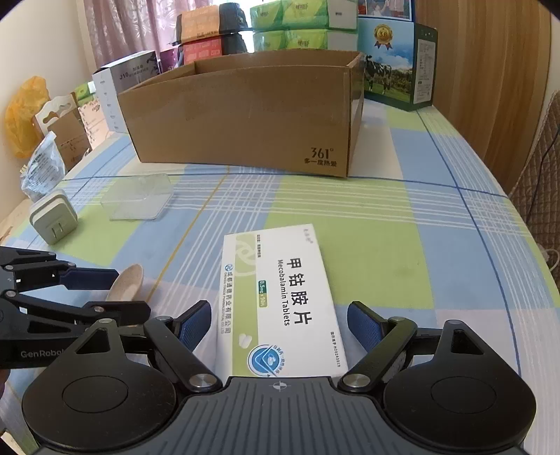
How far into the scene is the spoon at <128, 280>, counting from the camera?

7.3 inches

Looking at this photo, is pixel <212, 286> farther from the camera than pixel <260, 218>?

no

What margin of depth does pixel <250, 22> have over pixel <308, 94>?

9.5 inches

